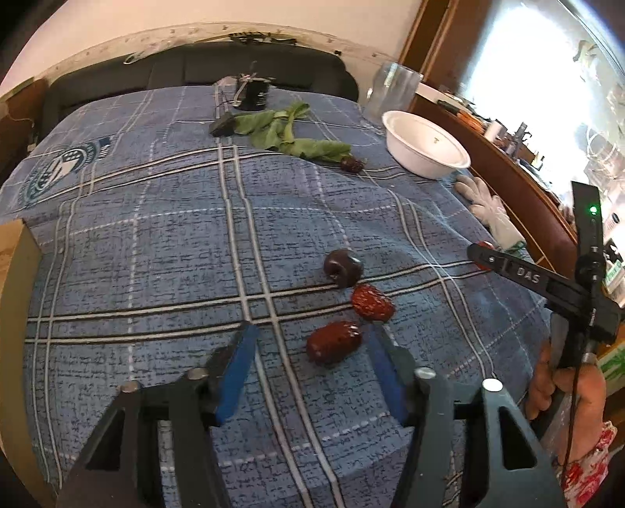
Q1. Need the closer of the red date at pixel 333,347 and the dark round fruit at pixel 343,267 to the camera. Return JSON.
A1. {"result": "red date"}

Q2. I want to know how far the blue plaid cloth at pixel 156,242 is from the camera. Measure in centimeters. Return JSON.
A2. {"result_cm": 13.6}

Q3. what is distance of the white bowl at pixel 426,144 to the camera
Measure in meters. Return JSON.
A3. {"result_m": 0.337}

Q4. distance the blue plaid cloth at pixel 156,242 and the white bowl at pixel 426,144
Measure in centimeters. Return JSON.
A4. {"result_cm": 40.4}

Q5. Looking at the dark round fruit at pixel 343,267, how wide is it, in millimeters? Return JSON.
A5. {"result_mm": 26}

